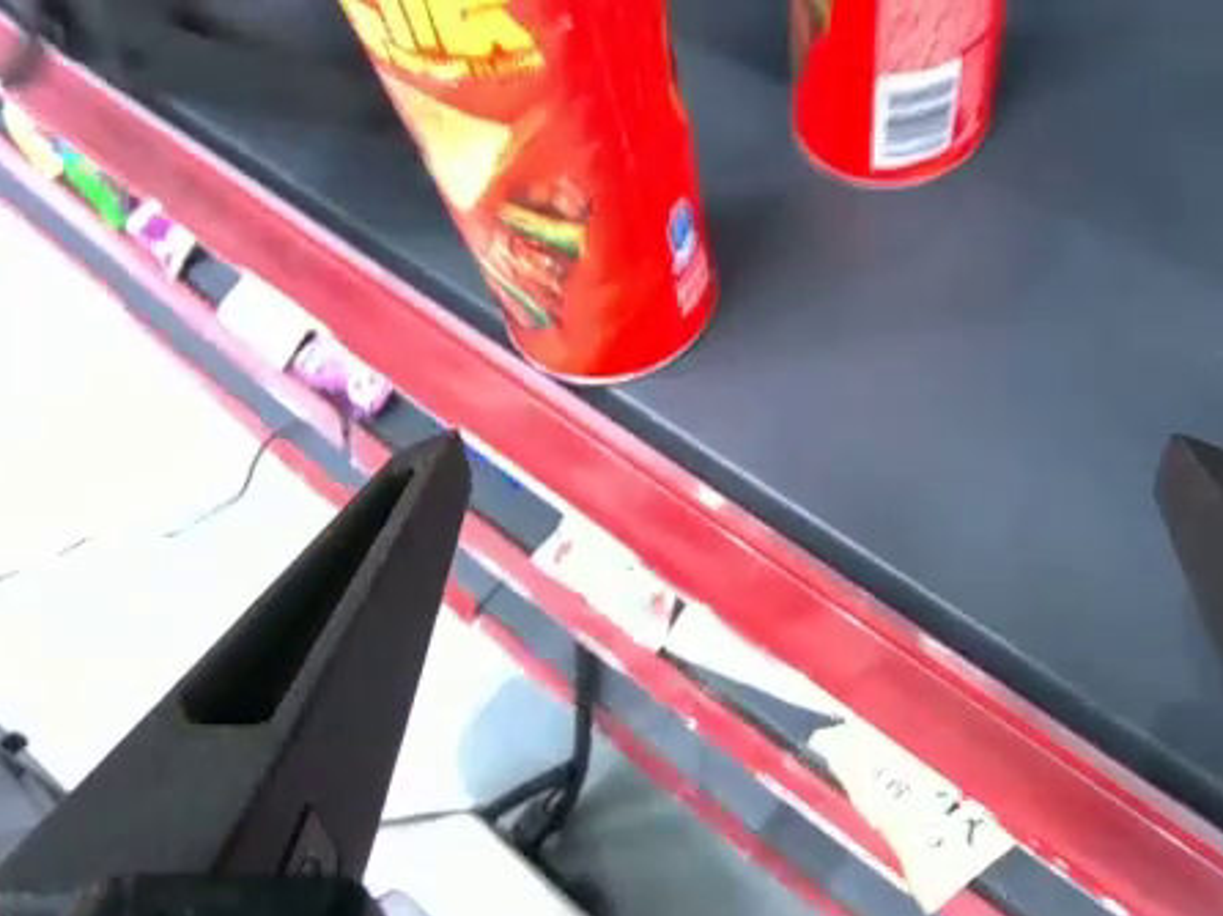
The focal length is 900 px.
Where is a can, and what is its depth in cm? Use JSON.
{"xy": [527, 80], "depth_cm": 16.5}
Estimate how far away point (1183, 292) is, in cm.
25.6
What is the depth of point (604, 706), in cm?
104.1
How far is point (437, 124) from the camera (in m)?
0.178
